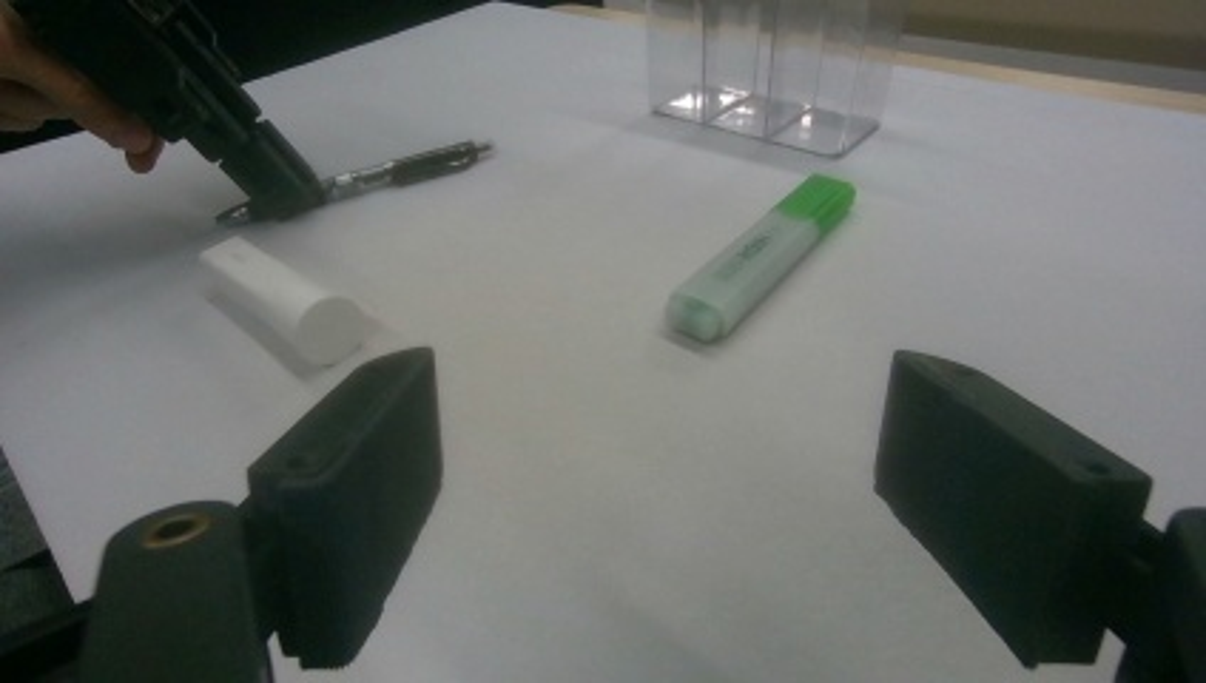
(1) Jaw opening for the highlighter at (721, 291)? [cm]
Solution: 2.3 cm
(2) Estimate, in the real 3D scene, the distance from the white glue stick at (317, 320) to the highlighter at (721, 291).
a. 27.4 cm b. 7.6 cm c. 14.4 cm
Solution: c
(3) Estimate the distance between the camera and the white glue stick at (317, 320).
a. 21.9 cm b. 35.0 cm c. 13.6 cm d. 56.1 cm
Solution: a
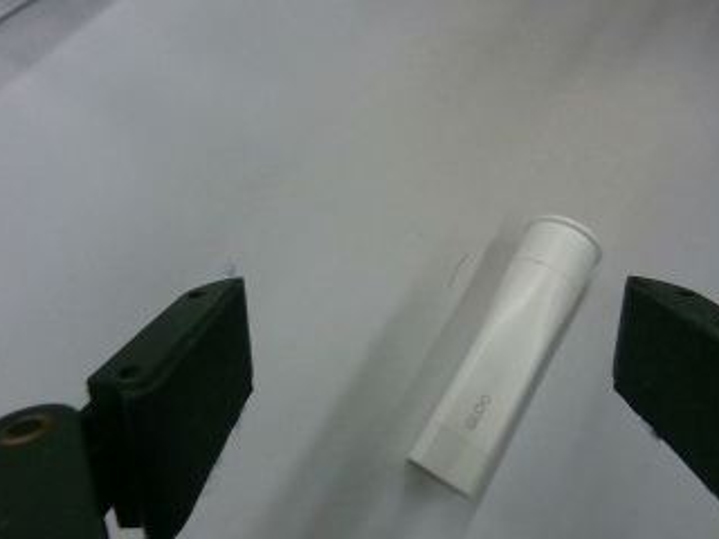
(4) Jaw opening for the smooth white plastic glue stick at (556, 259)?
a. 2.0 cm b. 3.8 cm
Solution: a
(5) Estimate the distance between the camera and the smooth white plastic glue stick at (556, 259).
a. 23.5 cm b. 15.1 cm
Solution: b
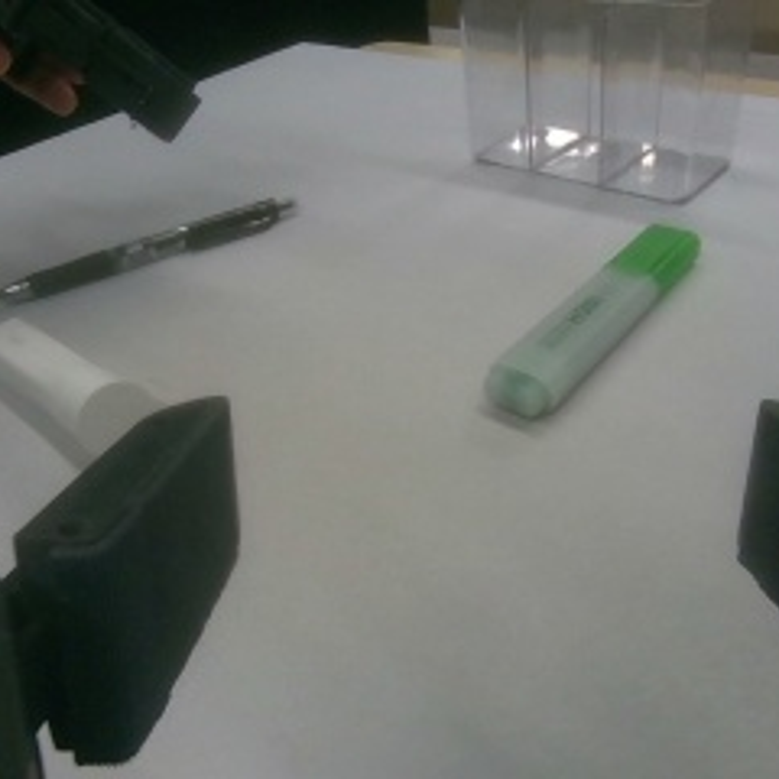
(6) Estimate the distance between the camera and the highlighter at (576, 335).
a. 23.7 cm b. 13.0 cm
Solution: a
